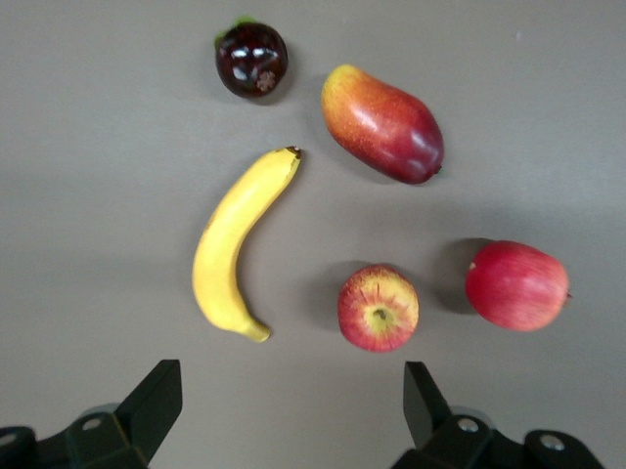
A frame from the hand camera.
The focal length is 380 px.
Lateral offset direction of the apple at (377,302) relative to the TCP: left or right?
right
I need to center on the banana. Shift left or right?
left
How far does the hand need to go straight ahead to be even with the apple at (377,302), in cm? Digits only.
15.0
